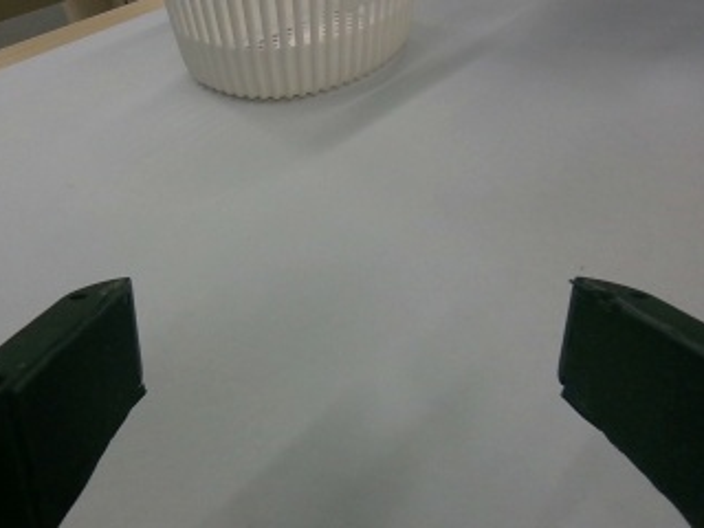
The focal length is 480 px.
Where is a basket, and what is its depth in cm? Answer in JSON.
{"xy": [265, 49], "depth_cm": 25.1}
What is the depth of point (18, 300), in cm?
18.5
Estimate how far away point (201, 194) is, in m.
0.222
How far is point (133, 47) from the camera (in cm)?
33.7
